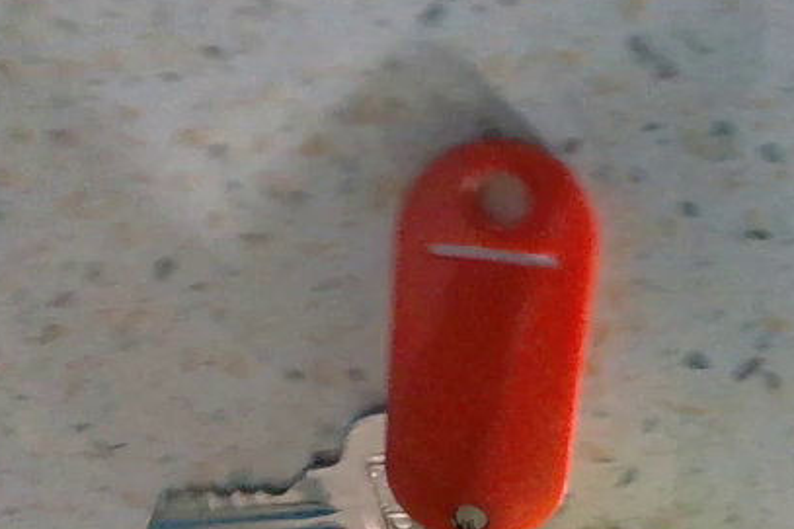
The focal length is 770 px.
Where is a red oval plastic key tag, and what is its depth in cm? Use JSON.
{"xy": [494, 266], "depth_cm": 8.0}
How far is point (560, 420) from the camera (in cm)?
8.7
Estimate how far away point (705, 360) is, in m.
0.085
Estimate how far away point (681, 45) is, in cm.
7.3
